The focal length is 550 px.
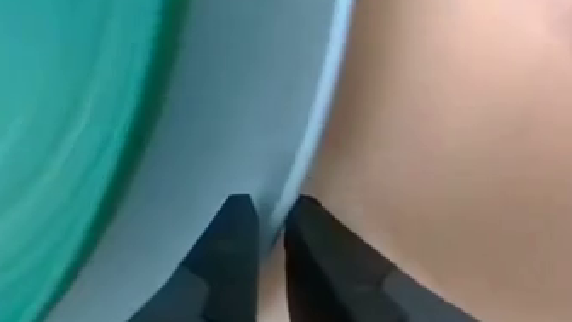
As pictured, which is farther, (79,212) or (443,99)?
(79,212)

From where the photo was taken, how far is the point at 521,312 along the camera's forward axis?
4.31 inches

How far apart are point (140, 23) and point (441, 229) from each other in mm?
79

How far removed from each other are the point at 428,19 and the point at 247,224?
56mm

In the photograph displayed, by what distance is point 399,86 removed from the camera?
0.373 ft

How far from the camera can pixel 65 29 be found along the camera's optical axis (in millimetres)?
131

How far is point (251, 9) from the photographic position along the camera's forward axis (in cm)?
11.7

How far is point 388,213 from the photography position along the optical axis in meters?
0.12

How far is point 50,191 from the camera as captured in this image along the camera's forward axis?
13.5 centimetres

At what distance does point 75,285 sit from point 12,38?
65 mm

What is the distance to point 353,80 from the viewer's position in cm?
11.6

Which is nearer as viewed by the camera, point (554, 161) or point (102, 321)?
point (554, 161)

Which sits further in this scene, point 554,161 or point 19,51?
point 19,51

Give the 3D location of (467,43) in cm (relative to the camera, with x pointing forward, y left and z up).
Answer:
(10.9, -3.4, 2.3)

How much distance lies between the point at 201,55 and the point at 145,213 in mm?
40

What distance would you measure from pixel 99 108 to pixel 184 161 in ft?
0.08

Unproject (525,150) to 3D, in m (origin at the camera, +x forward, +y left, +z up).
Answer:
(0.108, -0.044, 0.002)

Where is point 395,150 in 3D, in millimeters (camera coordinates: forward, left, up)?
(116, -22, 2)

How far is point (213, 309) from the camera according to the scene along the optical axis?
62mm

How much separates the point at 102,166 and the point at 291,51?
53 millimetres

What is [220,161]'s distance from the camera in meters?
0.12
